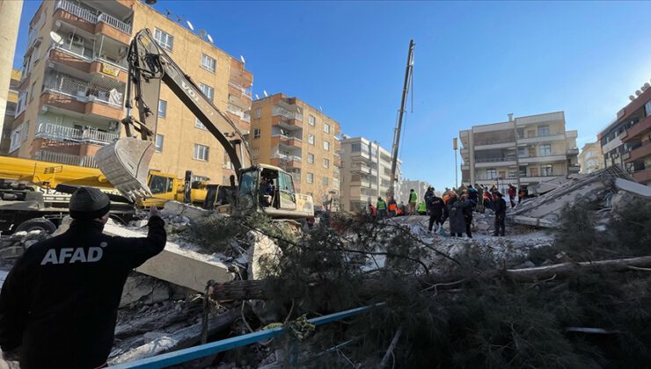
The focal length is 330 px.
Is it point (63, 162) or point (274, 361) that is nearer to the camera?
point (274, 361)

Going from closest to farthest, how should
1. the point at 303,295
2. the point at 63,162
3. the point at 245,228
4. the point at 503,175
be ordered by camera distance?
the point at 303,295 < the point at 245,228 < the point at 63,162 < the point at 503,175

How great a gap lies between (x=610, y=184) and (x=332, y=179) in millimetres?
34866

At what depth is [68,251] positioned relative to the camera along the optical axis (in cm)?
174

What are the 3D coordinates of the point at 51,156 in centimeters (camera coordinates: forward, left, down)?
(1814, 1486, -150)

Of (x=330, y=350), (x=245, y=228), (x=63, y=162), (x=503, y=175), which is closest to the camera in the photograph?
(x=330, y=350)

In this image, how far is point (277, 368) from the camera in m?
3.02

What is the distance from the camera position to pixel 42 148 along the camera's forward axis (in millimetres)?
18000

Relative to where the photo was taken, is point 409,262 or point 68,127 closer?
point 409,262

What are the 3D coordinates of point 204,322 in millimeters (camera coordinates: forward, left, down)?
(3672, 1327, 1520)

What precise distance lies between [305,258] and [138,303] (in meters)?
3.27

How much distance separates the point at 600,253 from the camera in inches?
165

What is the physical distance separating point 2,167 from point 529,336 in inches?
505

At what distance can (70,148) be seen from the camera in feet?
61.5

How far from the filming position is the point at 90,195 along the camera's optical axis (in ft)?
6.28

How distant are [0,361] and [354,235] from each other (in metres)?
2.73

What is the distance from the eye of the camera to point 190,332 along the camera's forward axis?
3789mm

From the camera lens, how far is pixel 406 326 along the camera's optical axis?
2506mm

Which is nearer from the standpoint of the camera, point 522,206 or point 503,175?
point 522,206

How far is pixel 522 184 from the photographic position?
147ft

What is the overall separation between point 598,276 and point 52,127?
24.1 metres

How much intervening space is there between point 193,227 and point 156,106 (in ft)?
14.9

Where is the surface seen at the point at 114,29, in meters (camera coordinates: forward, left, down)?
(20.77, 13.08, -9.64)
